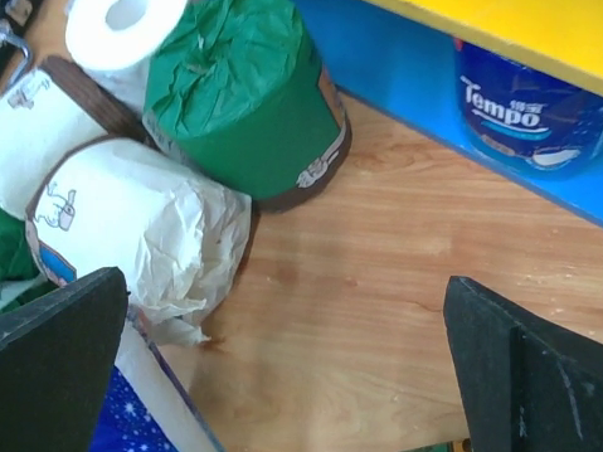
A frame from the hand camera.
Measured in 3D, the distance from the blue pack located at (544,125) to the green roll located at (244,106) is 0.176 metres.
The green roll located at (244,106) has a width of 0.110 metres.
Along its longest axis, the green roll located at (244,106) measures 0.158 metres.
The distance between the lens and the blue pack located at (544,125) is 0.309 metres.
